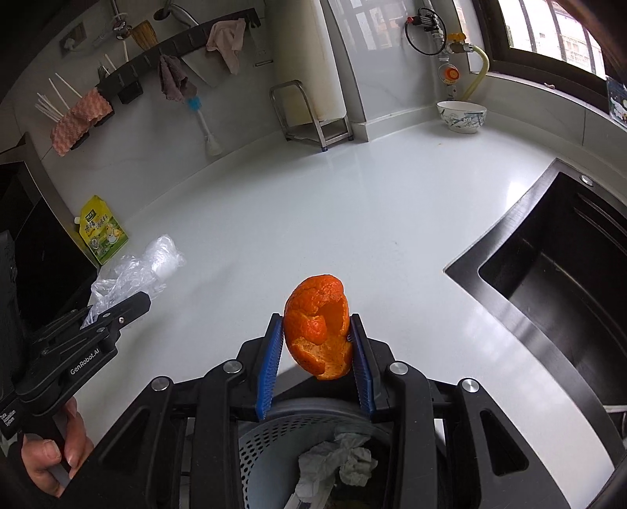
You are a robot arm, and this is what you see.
distance camera to the spot at (381, 225) (millimetres) = 261
Euclidean the spot at (381, 225)–the spot at (121, 289) (millimetres) = 270
distant one of the spot at (164, 97), the spot at (439, 352) = spot at (164, 97)
